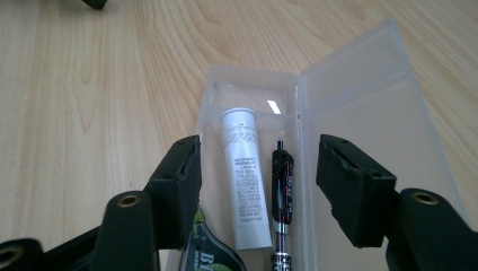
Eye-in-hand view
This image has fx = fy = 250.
depth at the white tube: 0.164 m
object length the white tube: 0.085 m
the black pen z distance from camera: 0.170 m
estimated width of the white tube: 0.019 m
